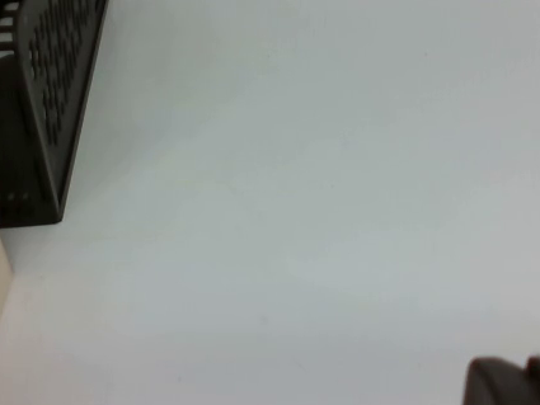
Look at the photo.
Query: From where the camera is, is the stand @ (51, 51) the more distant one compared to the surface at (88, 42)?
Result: Nope.
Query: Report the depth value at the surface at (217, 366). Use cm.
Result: Around 31.3 cm.
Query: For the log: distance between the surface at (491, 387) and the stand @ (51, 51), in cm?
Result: Around 32.5 cm.
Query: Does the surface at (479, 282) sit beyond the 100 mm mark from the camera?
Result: Yep.
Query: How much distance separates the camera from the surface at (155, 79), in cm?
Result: Around 48.1 cm.
